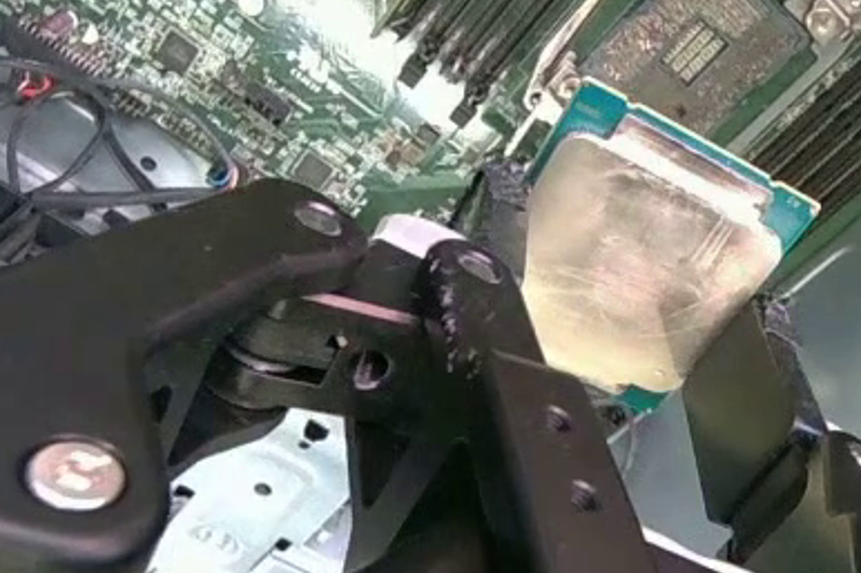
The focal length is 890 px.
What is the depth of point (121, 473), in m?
0.062
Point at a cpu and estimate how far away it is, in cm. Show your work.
Pixel: (639, 259)
Endpoints: (529, 194), (732, 310)
Size in pixels = sqrt((732 - 529)**2 + (310 - 194)**2) = 234 px
Actual size ~ 4.0 cm
Distance from the camera = focal length * actual size / size in pixels = 890 * 4.0 / 234 = 15.2 cm
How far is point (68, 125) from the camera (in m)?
0.313
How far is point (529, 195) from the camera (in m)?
0.139
